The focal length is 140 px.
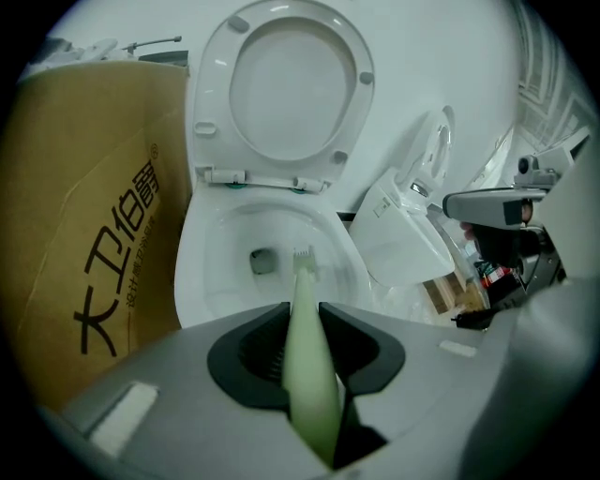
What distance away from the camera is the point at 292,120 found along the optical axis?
0.24 meters

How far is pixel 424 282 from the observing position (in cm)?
89.7

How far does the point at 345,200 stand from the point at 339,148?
594mm

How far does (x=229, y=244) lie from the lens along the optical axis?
12.59 inches

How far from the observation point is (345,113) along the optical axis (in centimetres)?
24.1

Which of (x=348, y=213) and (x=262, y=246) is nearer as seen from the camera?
(x=262, y=246)

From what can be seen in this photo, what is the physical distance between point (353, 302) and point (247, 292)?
0.25m

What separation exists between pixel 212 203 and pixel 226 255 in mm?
122

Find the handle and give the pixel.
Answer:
(305, 347)

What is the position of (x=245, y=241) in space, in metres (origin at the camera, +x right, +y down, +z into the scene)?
(-0.158, 0.011, 0.377)

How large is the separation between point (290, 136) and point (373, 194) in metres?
0.62

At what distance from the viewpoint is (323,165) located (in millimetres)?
327

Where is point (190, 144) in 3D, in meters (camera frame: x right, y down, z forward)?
(-0.204, -0.170, 0.192)

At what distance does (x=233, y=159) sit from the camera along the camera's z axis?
0.25 metres

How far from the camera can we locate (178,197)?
1.139ft

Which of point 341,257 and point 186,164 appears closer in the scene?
point 341,257

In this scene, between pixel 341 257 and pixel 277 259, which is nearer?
pixel 341 257

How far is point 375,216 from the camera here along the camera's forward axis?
713 millimetres
